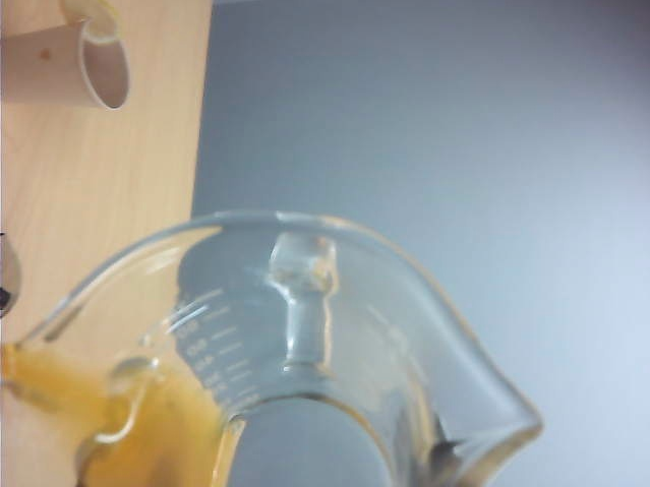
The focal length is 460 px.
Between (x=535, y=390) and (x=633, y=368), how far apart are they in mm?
265

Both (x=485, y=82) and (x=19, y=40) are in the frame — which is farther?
(x=485, y=82)

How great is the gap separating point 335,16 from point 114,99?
1.79 meters

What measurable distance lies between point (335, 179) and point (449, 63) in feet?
2.02

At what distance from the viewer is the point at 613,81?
5.018ft

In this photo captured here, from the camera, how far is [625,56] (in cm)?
154.8

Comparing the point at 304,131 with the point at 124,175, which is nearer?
the point at 124,175

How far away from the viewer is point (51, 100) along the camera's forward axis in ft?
1.28

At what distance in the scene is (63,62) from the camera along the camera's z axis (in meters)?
0.36

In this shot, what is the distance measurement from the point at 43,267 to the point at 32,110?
146mm

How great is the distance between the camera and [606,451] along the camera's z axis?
3.998 ft

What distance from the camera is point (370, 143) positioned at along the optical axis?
67.11 inches

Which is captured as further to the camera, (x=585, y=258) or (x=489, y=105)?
(x=489, y=105)

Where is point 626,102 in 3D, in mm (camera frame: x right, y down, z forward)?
(979, -460, 1494)

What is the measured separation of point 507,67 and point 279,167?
2.968 feet

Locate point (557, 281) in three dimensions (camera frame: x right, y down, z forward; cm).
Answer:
(69.9, 11.3, 138.6)

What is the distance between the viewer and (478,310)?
142.2 cm

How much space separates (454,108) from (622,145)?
0.55 metres

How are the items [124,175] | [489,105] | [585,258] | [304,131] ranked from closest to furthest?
[124,175]
[585,258]
[489,105]
[304,131]

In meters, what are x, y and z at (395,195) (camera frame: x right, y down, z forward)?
(0.246, -0.167, 1.612)

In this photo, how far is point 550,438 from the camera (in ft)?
4.14

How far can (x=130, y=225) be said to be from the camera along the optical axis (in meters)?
0.60

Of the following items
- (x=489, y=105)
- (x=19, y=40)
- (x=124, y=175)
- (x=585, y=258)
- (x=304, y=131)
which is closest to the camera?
(x=19, y=40)
